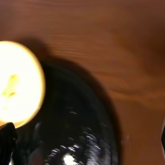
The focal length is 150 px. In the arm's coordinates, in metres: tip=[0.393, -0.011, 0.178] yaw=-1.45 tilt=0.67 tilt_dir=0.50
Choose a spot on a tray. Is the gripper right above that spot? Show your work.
Tray: at (75, 128)
Where the gripper would land: (116, 119)
Gap right in the image: about -0.077 m
Gap up in the image: about -0.018 m
Image right, in the arm's axes = (cos(yaw), sin(yaw)) = (cos(-1.45), sin(-1.45)) = (0.121, -0.993)
Image up, in the arm's axes = (-sin(yaw), cos(yaw)) = (0.993, 0.121)
Move = gap right * image right + gap up * image up = -0.077 * (0.121, -0.993) + (-0.018) * (0.993, 0.121) = (-0.027, 0.074) m
Target = tip + move = (0.393, -0.011) + (-0.027, 0.074) = (0.366, 0.063) m
Length of the move = sqrt((-0.027)^2 + 0.074^2) = 0.079 m
Lined up (within 0.02 m)? 0.079 >= 0.02, so no
